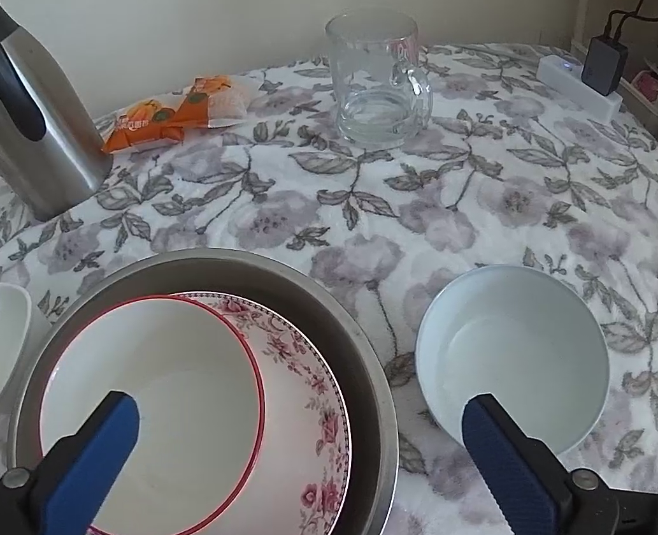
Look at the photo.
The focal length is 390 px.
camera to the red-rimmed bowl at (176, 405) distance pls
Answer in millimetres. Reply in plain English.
Looking through the camera, the red-rimmed bowl at (176, 405) is about 202 millimetres away.
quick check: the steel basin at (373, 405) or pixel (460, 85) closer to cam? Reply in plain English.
Looking at the steel basin at (373, 405) and pixel (460, 85), the camera sits closer to the steel basin at (373, 405).
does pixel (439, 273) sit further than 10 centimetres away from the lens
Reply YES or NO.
YES.
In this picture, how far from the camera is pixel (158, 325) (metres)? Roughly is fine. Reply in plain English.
From the viewpoint of this photo, pixel (158, 325) is 0.18 metres away.
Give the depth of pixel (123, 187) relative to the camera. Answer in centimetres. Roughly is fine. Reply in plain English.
From where the picture was taken, pixel (123, 187) is about 35 centimetres away.
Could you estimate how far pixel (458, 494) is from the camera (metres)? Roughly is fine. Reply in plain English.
The camera is separated from pixel (458, 494) by 0.19 metres.
